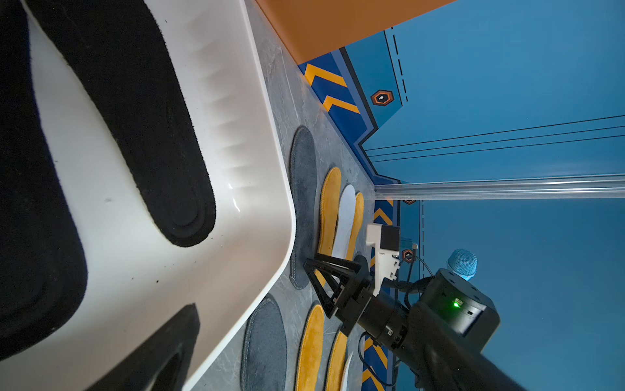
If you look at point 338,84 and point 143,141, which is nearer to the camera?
point 143,141

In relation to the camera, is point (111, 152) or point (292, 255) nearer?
point (111, 152)

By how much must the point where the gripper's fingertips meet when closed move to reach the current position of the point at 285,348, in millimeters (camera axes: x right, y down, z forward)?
(-30, 165, 228)

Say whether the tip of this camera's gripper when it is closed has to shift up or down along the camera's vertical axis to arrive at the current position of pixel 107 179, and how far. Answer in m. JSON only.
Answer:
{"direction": "up", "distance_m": 0.059}

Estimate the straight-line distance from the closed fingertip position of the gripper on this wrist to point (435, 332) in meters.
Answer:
0.051

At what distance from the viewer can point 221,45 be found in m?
0.200

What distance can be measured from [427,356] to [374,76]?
16.69 inches

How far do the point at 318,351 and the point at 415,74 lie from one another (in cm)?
50.4

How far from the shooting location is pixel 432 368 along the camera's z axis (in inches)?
3.36

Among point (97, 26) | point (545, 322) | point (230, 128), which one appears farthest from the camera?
point (545, 322)

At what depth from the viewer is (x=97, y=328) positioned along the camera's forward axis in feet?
0.496

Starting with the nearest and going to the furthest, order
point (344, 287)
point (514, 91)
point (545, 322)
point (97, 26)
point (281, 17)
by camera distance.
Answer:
point (97, 26) → point (344, 287) → point (281, 17) → point (514, 91) → point (545, 322)

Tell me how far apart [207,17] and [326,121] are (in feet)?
1.010

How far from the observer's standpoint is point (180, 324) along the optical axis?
8.0 cm

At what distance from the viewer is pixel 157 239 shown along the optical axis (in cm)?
18.7

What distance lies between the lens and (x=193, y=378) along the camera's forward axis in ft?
0.456

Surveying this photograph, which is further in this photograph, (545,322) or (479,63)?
(545,322)

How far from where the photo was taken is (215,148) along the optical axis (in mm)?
234

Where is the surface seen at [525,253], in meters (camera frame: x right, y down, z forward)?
(0.611, 0.160, 0.607)

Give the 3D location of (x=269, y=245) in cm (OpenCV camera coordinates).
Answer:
(-4.0, 5.4, 23.6)

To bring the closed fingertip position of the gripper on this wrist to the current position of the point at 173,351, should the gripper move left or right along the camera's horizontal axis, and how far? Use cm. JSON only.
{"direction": "left", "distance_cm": 4.6}

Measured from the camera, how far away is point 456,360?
2.89 inches

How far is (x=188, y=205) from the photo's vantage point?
0.203 meters

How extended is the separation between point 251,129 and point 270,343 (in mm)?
263

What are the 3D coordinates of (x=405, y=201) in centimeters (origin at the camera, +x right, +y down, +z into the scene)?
(37.4, 3.1, 81.7)

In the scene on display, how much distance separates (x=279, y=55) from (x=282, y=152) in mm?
142

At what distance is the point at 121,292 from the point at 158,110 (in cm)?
13.7
